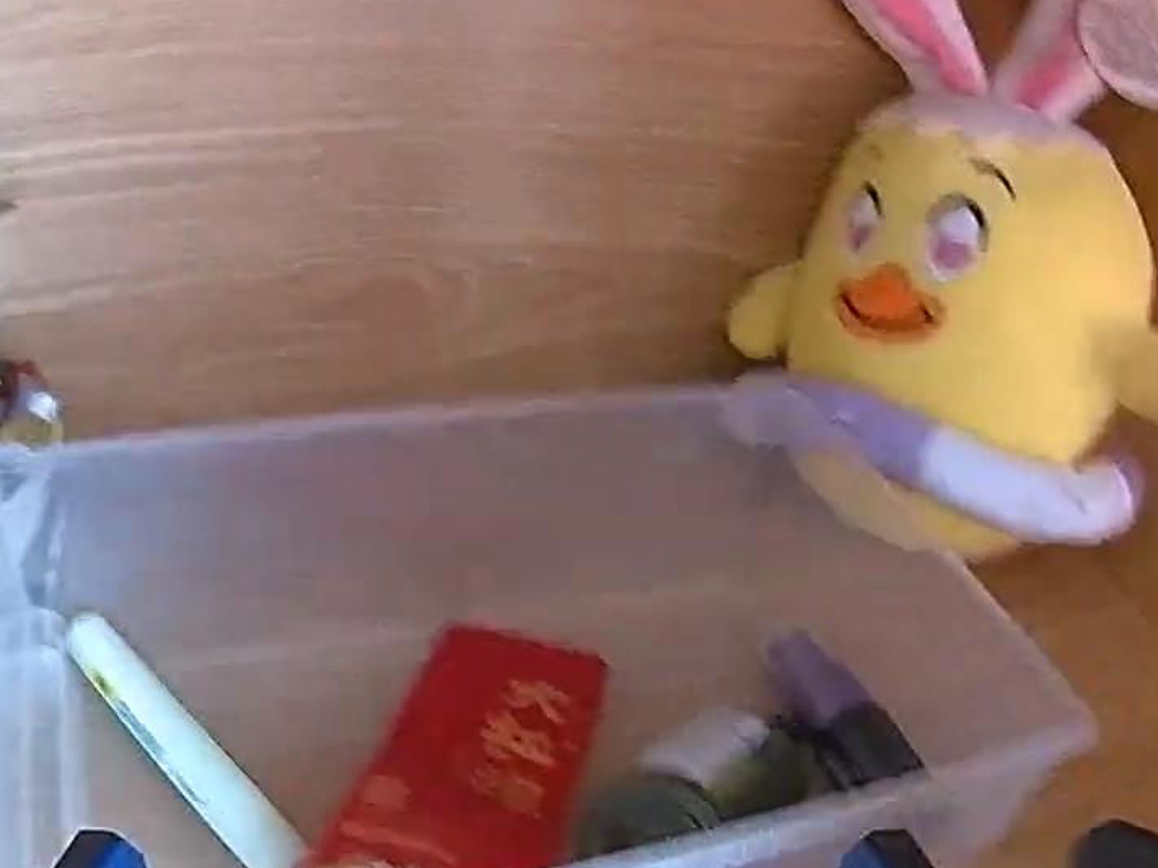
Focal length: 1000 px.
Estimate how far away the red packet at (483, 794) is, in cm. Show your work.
True size ≈ 5.4 cm
Edges: (365, 767), (569, 815)
Size in pixels = √((569 - 365)² + (815 - 767)²) = 210 px
Depth = focal length × true size / size in pixels = 1000 × 5.4 / 210 = 25.7 cm
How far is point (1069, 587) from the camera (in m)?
0.387
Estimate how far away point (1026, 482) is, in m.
0.297
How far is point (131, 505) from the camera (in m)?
0.269
